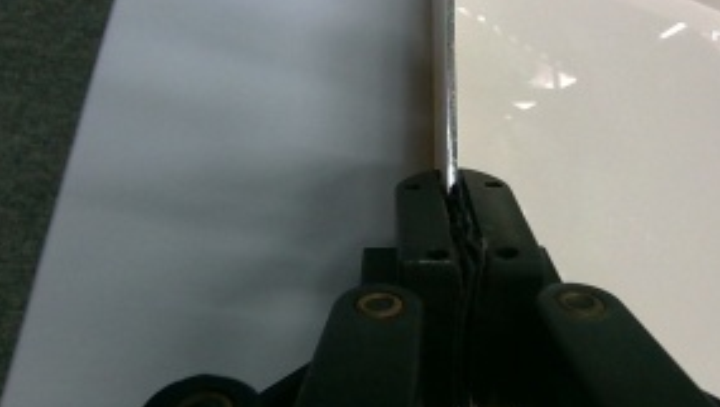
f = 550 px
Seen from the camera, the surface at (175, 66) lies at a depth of 11 cm.
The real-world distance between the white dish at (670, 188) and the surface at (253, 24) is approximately 12 cm.
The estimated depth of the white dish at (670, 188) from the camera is 15 cm.
